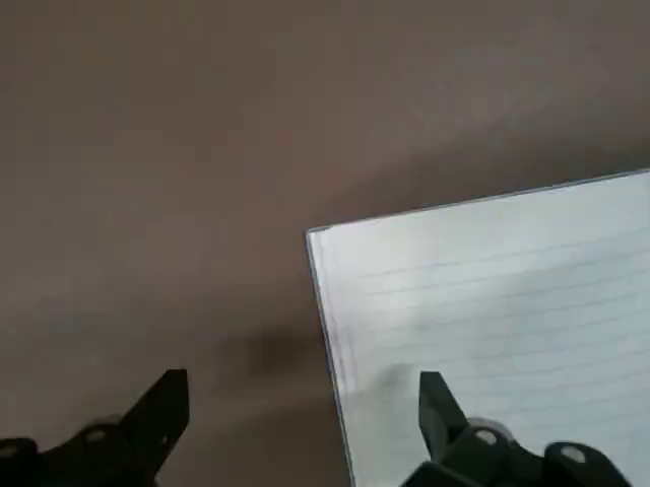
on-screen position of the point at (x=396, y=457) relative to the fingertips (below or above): below
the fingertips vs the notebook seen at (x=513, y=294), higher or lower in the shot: lower
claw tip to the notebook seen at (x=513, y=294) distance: 9.3 centimeters
